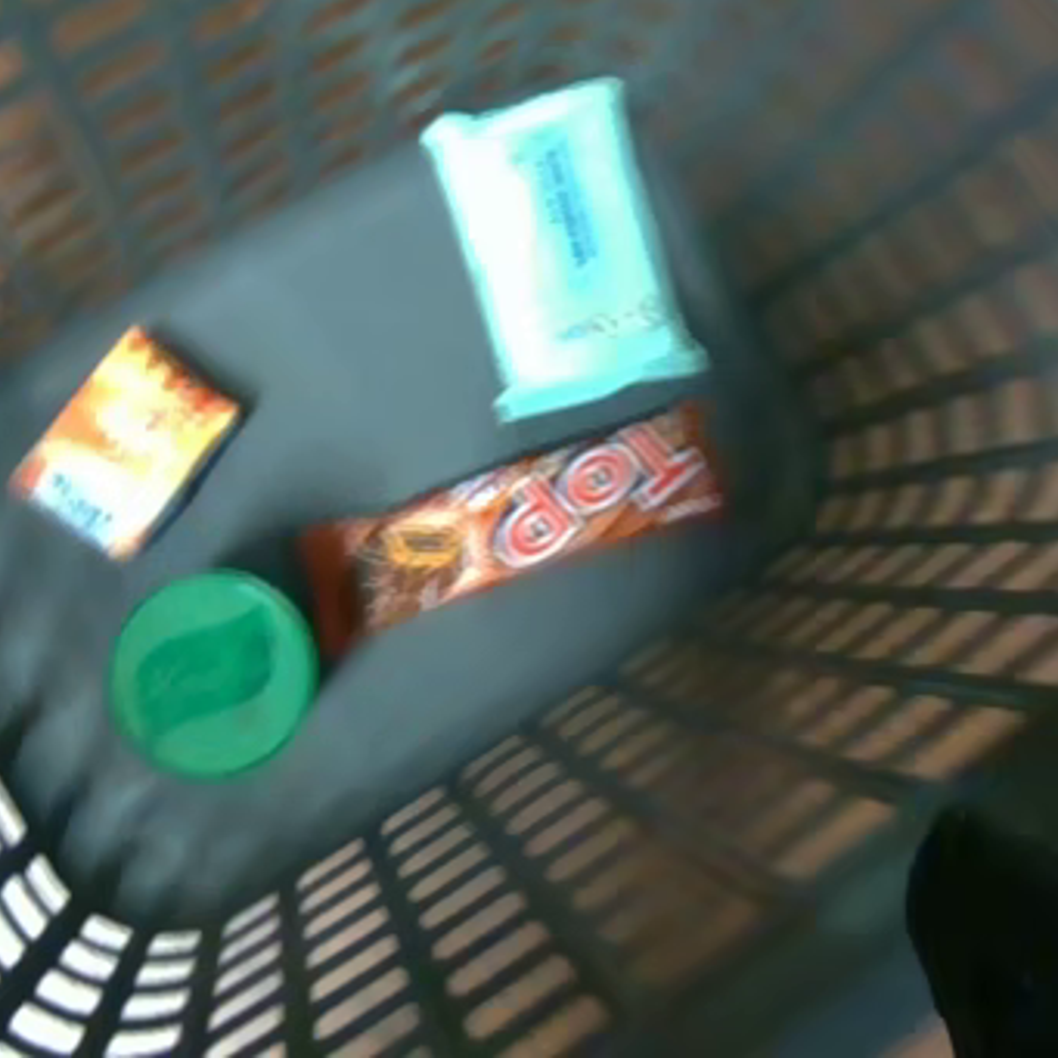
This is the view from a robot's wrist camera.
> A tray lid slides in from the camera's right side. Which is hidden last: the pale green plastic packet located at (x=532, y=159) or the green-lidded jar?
the green-lidded jar
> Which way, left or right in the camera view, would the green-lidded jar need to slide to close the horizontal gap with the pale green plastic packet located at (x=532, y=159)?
right
